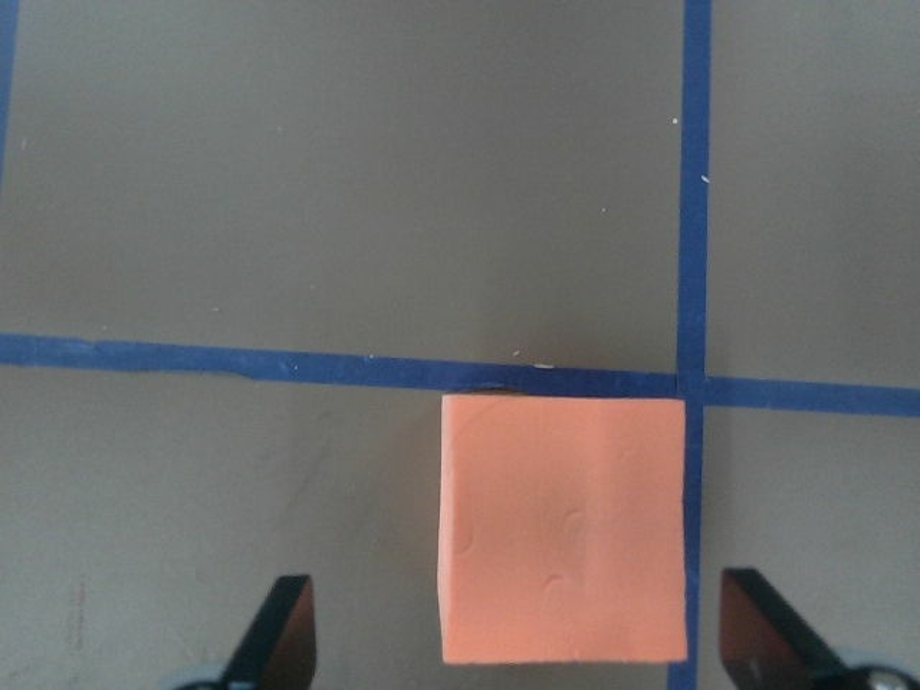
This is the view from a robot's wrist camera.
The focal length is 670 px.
### left/right distance from the fingertips to the orange block at pixel [561, 549]
Right by 0.012 metres

### Where is the orange block at pixel [561, 549] vertically relative to where my hand is pointing, in the wrist camera image?
Up by 0.009 metres

